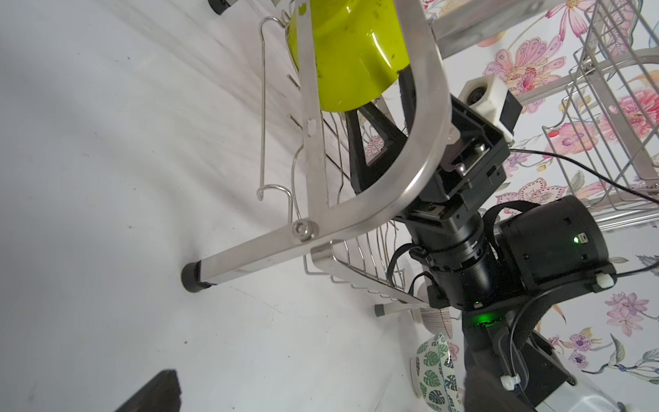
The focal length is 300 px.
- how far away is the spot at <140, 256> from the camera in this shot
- 14.5 cm
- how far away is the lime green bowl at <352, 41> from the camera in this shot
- 20.7 cm
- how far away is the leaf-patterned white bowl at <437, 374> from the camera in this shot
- 43.8 cm
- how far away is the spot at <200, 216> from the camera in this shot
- 18.5 cm
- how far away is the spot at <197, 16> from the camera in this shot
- 24.1 cm
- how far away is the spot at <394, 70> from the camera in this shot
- 22.1 cm
